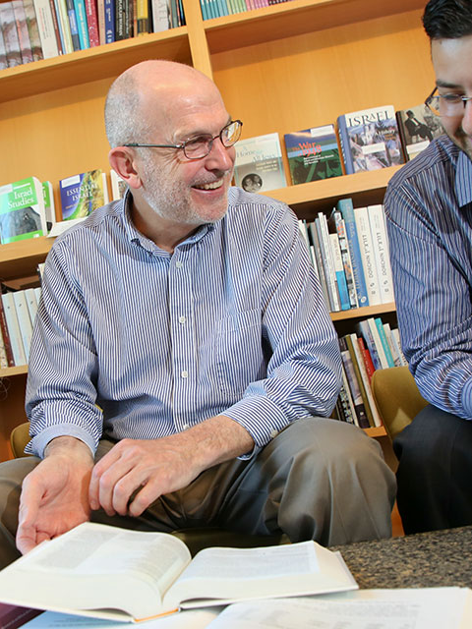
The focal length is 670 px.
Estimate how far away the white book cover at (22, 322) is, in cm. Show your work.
Edge pixels: (14, 292), (28, 363)
Real size ~ 23.3 cm
Size in the image = sqrt((28 - 14)**2 + (363 - 292)**2) = 72 px
Depth = focal length * real size / size in the image = 670 * 23.3 / 72 = 216.8 cm
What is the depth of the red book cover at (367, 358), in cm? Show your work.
Edge pixels: (358, 336), (372, 375)
Real size ~ 12.6 cm
Size in the image = sqrt((372 - 358)**2 + (375 - 336)**2) = 41 px
Depth = focal length * real size / size in the image = 670 * 12.6 / 41 = 205.9 cm
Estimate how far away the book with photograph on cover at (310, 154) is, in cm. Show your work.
Edge pixels: (287, 160), (340, 149)
Real size ~ 17.5 cm
Size in the image = sqrt((340 - 287)**2 + (160 - 149)**2) = 54 px
Depth = focal length * real size / size in the image = 670 * 17.5 / 54 = 217.1 cm
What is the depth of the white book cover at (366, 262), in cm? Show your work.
Edge pixels: (361, 207), (377, 304)
Real size ~ 29.5 cm
Size in the image = sqrt((377 - 361)**2 + (304 - 207)**2) = 98 px
Depth = focal length * real size / size in the image = 670 * 29.5 / 98 = 201.7 cm
